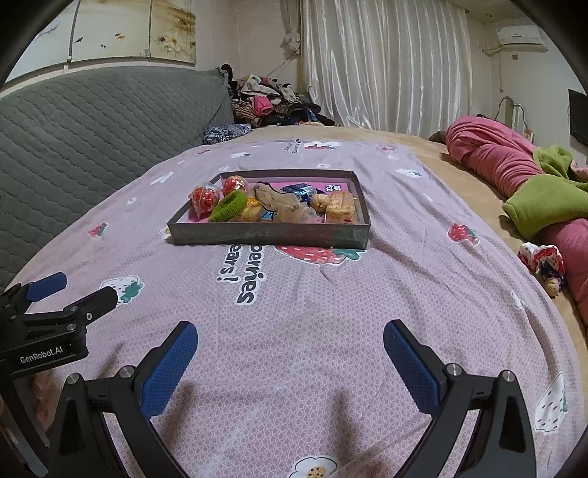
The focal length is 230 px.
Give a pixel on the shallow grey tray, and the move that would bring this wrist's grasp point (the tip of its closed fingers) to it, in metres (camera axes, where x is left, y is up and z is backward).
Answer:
[271, 235], offset (0.028, 0.065, -0.173)

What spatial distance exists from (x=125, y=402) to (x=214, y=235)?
11.15 inches

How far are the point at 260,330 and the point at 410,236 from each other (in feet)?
0.810

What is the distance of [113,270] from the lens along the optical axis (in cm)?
26.2

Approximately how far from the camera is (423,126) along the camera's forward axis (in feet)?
6.750

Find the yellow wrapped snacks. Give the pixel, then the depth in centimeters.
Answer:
(340,207), 31.2 centimeters

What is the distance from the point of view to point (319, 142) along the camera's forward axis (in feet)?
2.703

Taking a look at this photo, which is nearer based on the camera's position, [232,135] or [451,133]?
[451,133]

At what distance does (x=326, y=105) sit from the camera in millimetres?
2055

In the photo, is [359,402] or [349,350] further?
[349,350]

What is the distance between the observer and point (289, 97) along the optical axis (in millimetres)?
1681

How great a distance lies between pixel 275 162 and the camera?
0.573 metres

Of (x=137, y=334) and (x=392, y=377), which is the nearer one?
(x=392, y=377)

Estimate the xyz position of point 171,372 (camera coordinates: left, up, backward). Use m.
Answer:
(0.051, -0.049, -0.076)

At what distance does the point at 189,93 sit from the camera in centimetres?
97.6

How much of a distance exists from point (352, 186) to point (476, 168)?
0.627 metres

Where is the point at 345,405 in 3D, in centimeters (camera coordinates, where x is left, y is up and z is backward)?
(-3.7, -10.3, -13.0)

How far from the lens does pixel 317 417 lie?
123 millimetres

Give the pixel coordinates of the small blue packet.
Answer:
(299, 190)

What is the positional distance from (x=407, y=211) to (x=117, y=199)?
0.716 m
